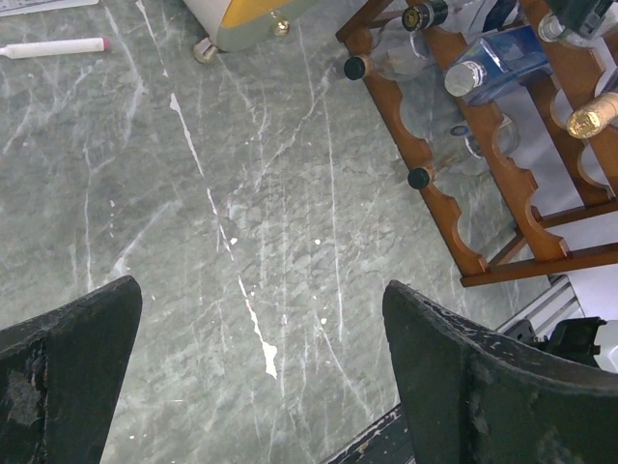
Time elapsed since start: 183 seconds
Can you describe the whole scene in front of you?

I'm looking down at a grey-green, marble-patterned surface with pale veins and some white marks. A brown wooden rack holding several glass bottles is at the upper right, and a pen or marker with a pink end lies at the upper left. Part of a cream and yellow object with metallic knob-like feet is at the top, and two dark gripper fingers reach in from the bottom.

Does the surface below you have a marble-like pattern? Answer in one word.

Yes

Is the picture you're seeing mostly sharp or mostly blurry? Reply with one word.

Sharp

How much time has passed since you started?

183 seconds have passed since I started.

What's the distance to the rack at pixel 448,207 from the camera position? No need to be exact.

628 millimeters

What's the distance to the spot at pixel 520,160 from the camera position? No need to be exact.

821 millimeters

